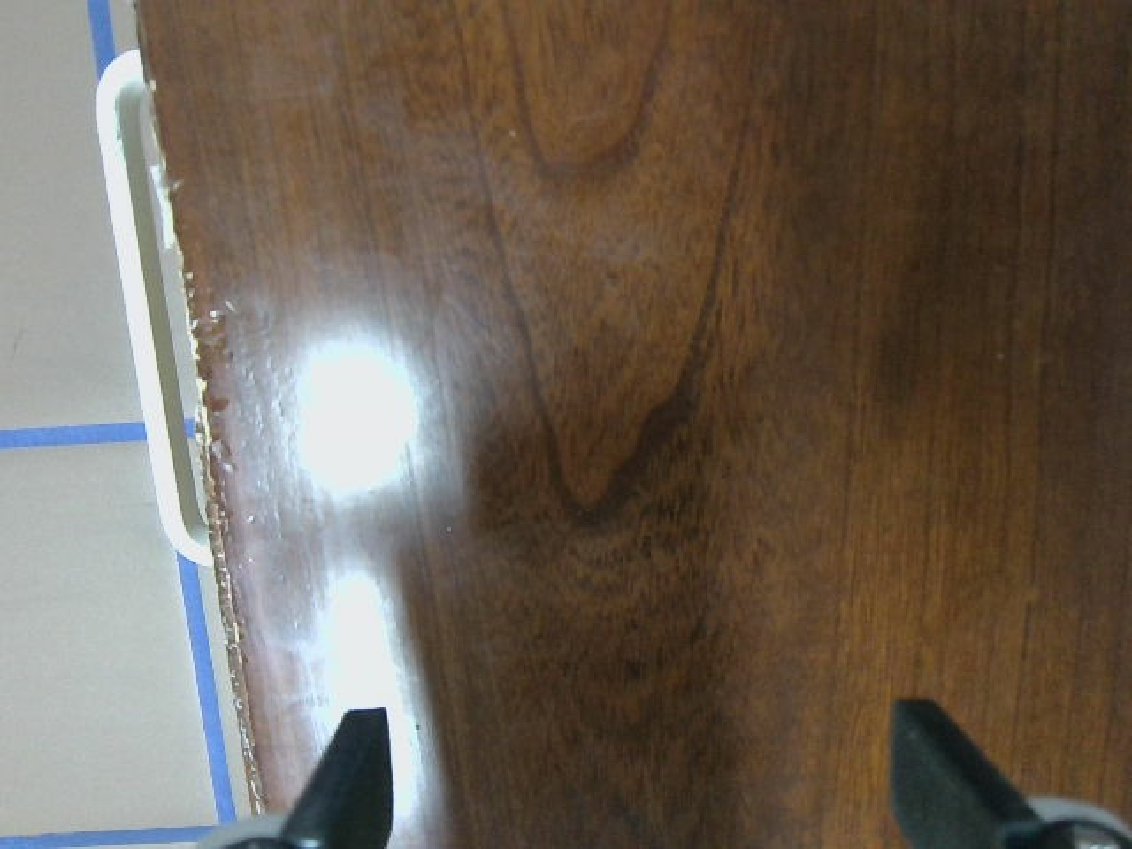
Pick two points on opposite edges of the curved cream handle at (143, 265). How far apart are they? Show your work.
Physical size ≈ 16.1 cm
Opposite edges: (115, 58), (184, 556)
Apparent size = sqrt((184 - 115)^2 + (556 - 58)^2) = 503 px
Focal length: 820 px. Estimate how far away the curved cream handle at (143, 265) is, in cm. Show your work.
Distance = focal length * physical size / apparent size = 820 * 16.1 / 503 = 26.2 cm
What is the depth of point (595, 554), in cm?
22.5
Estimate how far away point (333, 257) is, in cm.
20.9
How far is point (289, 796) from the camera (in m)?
0.235
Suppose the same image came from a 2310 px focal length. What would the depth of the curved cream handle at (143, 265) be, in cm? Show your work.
Distance = focal length * physical size / apparent size = 2310 * 16.1 / 503 = 73.9 cm
